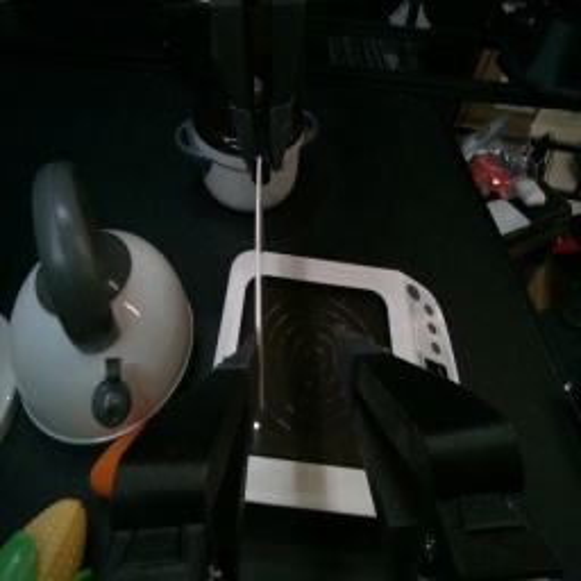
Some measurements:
Operator: What's the length of the vector from the yellow-green corn toy seen at (x=46, y=545) to the point at (x=287, y=173)?
Robot: Just about 31 cm.
Operator: Work out how far the white kettle seen at (x=100, y=296) is from the camera's viewpoint.
Robot: Roughly 20 cm from the viewpoint.
Operator: how far away is the white cup seen at (x=228, y=160) from the camera in this shot
Robot: Depth: 36 cm.
Operator: Is the camera closer to the point at (x=420, y=246) than to the white scale seen at (x=305, y=368)? Return a boolean.
Robot: False
Operator: is the point at (x=141, y=116) behind the yellow-green corn toy seen at (x=46, y=545) depth-wise
Return a boolean.
Robot: True
